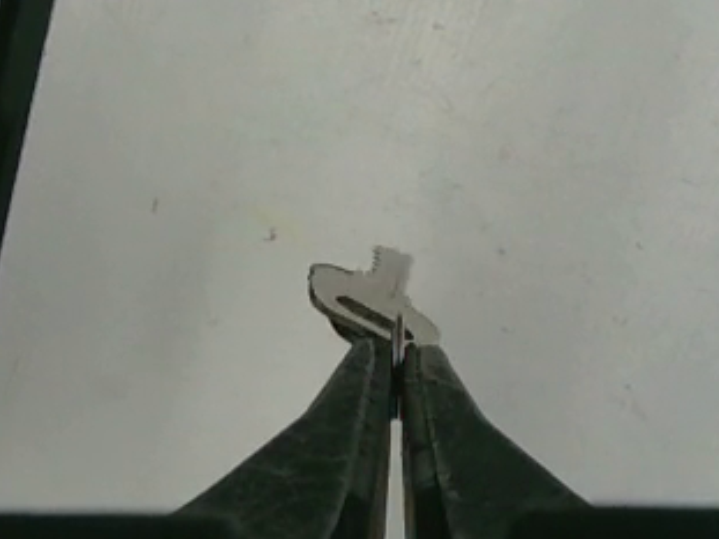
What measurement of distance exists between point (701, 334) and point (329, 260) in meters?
0.181

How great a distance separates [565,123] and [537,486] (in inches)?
12.75

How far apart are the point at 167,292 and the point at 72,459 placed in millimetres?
92

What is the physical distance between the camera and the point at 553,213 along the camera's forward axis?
0.403 m

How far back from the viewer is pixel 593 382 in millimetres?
430

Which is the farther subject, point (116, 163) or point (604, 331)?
point (604, 331)

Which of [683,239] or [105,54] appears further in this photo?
[683,239]

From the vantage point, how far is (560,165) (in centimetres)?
39.6

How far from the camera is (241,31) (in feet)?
1.217

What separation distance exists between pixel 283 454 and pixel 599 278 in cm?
34.0

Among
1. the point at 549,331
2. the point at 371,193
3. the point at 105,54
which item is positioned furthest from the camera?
the point at 549,331

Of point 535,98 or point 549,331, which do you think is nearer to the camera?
point 535,98

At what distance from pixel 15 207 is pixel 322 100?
0.136m

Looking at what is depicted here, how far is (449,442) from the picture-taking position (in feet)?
0.320

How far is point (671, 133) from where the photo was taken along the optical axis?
39.5 centimetres

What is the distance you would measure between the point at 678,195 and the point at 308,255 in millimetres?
169

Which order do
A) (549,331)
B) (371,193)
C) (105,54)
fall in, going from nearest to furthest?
(105,54) < (371,193) < (549,331)

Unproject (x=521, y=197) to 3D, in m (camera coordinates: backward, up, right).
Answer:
(-0.400, 0.032, 0.072)

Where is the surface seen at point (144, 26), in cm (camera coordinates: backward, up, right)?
(-36.8, 9.8, -8.6)

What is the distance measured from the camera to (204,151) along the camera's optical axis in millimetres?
385

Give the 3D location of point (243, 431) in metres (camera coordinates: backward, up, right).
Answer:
(-0.425, -0.074, -0.053)

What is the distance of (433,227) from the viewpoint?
0.401 m

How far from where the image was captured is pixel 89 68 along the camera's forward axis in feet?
1.220
